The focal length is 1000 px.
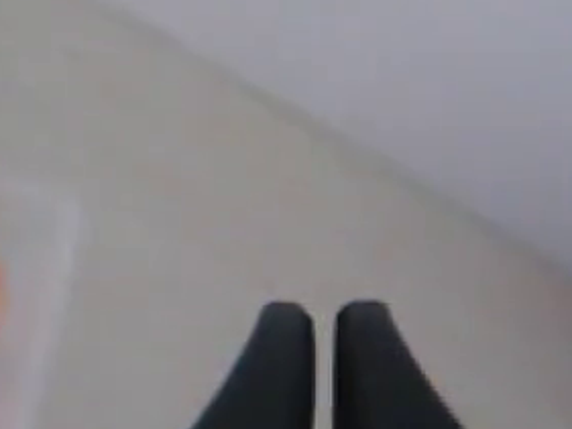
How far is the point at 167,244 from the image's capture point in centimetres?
44.0

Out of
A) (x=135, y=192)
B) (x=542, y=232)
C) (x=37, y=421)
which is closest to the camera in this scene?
(x=37, y=421)

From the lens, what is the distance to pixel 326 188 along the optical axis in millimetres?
522

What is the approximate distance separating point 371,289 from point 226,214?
0.093 m

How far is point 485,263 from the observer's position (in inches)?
23.23

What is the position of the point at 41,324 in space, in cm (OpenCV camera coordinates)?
(-9.1, 4.0, 38.9)

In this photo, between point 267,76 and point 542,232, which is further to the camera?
point 542,232

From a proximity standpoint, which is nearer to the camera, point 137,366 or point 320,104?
point 137,366

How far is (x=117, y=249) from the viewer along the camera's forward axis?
0.423 m

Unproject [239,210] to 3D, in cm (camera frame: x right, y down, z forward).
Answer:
(-2.2, -0.2, 47.4)

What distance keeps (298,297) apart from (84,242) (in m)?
0.111

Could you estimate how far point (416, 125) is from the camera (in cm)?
57.3

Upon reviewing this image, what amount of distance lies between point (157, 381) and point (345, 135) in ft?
0.658

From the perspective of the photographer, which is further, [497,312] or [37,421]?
[497,312]

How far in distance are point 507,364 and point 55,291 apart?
0.274 metres

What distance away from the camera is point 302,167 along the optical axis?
517mm

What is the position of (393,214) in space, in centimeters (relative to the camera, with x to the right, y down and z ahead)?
(5.9, 0.0, 55.2)

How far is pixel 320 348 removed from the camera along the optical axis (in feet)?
0.344

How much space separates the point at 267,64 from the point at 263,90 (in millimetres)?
18

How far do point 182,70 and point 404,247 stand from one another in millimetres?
156

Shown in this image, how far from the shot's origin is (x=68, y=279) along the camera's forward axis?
403 millimetres

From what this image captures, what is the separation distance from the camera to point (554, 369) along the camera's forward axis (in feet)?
1.941

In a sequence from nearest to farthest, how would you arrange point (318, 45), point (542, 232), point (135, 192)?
point (135, 192)
point (318, 45)
point (542, 232)
